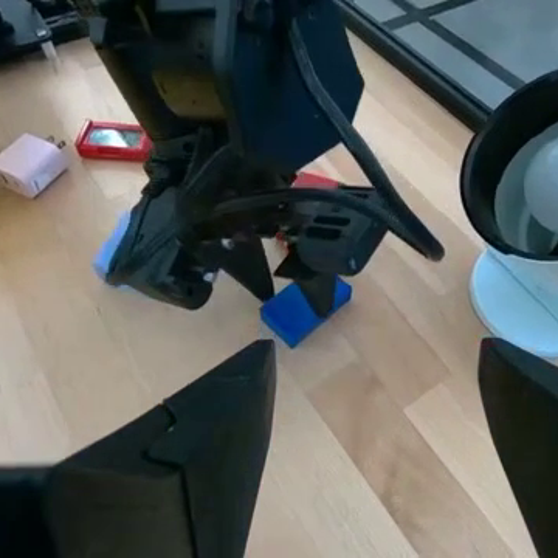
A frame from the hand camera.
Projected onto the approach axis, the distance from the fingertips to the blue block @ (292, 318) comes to 0.229 metres.
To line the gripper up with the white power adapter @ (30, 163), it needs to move 0.264 metres left.
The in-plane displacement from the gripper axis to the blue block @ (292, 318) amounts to 0.042 metres left and 0.098 metres down.
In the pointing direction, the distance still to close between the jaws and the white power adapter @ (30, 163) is 0.323 metres.
